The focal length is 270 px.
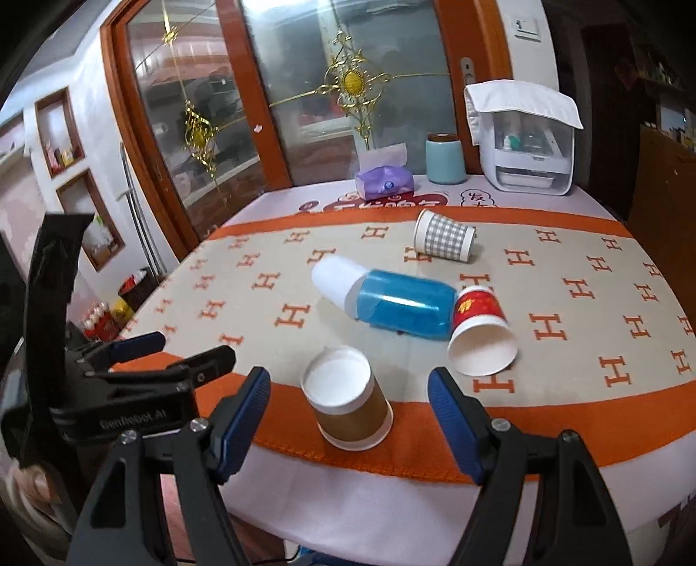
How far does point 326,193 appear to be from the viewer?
0.753m

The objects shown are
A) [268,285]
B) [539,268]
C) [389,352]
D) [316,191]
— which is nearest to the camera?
[389,352]

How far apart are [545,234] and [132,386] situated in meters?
0.593

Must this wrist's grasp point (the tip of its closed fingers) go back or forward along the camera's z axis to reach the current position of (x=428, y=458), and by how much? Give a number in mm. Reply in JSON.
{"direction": "forward", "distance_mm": 68}

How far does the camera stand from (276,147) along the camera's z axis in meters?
0.798

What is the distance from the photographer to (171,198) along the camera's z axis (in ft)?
3.572

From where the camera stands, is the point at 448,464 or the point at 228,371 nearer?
the point at 228,371

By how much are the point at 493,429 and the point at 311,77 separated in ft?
3.088

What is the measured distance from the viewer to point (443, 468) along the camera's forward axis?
0.186m

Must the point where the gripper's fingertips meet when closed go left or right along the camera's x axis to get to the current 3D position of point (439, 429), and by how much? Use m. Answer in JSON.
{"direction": "right", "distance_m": 0.082}

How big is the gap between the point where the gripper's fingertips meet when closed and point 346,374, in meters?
0.064

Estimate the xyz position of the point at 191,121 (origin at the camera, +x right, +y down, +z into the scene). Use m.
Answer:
(-0.666, -0.755, 0.788)

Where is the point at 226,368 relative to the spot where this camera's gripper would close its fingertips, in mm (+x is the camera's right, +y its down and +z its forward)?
(-80, 8, 27)

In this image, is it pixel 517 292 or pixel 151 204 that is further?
pixel 151 204

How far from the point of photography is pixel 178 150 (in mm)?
1013

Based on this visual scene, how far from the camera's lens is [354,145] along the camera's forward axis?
77.3 centimetres

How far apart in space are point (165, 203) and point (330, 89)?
102.9 centimetres

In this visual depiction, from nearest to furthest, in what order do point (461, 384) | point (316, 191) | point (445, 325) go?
point (461, 384)
point (445, 325)
point (316, 191)

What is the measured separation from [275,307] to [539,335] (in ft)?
1.209

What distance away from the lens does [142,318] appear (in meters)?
0.469

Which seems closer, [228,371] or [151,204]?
[228,371]

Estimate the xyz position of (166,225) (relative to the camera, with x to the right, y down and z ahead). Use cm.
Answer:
(-98.7, -40.2, 115.4)

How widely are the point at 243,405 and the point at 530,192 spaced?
0.754m

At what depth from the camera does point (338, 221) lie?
0.576 m

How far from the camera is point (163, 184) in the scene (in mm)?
1032

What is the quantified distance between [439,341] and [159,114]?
68.76 inches

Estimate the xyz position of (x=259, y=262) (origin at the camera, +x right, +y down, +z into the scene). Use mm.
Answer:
(-179, -75, 513)
